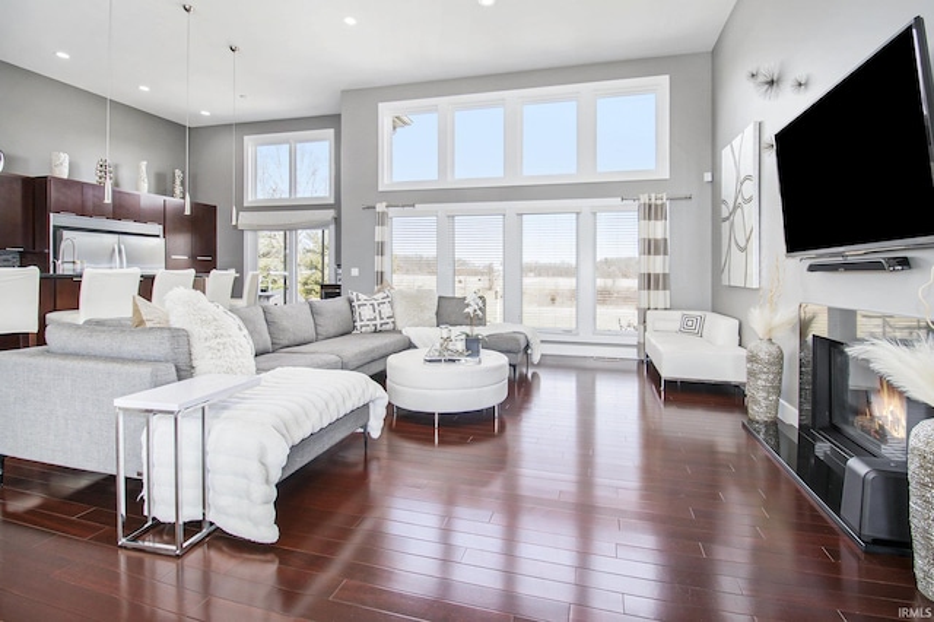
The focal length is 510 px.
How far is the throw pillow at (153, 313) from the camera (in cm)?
275.4
